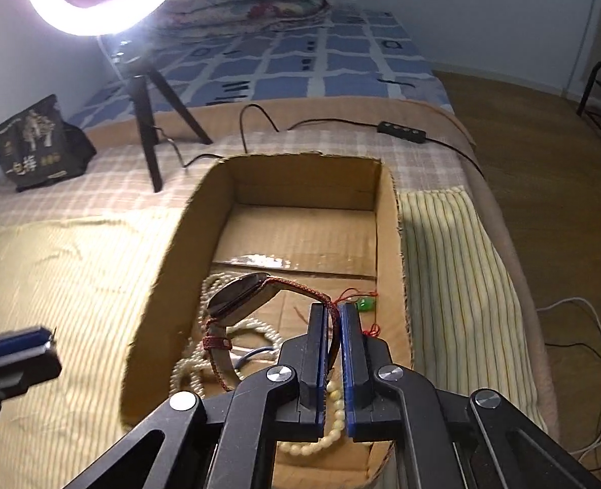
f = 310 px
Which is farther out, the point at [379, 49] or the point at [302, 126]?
The point at [379, 49]

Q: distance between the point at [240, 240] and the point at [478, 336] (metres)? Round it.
0.23 metres

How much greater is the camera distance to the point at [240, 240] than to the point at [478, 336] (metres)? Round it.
0.08 metres

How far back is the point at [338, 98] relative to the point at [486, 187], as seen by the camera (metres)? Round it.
0.13 metres

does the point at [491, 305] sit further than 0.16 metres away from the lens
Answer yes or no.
Yes

